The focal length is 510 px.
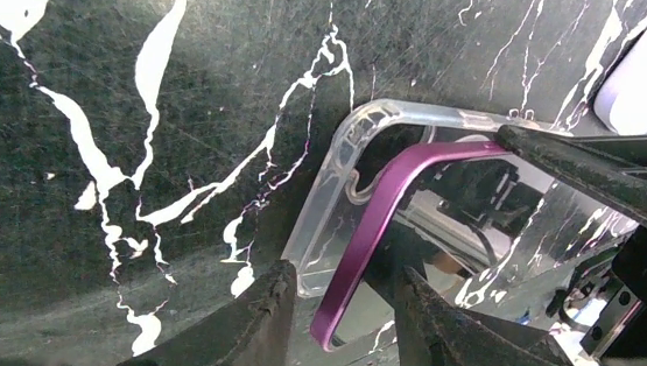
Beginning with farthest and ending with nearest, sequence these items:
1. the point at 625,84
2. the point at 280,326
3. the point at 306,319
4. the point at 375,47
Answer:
the point at 625,84 > the point at 306,319 > the point at 375,47 > the point at 280,326

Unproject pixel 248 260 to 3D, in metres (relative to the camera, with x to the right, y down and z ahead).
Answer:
(-0.024, 0.026, 0.166)

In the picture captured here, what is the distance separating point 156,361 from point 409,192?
84 millimetres

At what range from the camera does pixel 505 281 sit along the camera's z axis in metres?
0.337

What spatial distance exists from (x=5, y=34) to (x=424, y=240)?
0.117 metres

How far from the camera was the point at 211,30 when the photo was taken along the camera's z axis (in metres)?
0.114

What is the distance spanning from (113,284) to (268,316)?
0.205ft

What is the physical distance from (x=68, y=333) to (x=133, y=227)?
0.038 meters

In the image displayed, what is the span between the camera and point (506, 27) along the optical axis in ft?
0.564

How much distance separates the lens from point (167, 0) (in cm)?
10.5

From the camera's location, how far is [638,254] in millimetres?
191

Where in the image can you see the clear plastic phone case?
[336,171]

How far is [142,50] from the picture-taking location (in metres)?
0.108

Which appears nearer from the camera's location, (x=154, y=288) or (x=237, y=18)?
(x=237, y=18)

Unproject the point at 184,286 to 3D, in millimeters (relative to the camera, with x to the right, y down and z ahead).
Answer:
(-43, 32, 157)

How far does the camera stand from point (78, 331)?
0.143 m

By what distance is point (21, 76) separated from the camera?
0.097m

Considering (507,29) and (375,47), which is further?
(507,29)
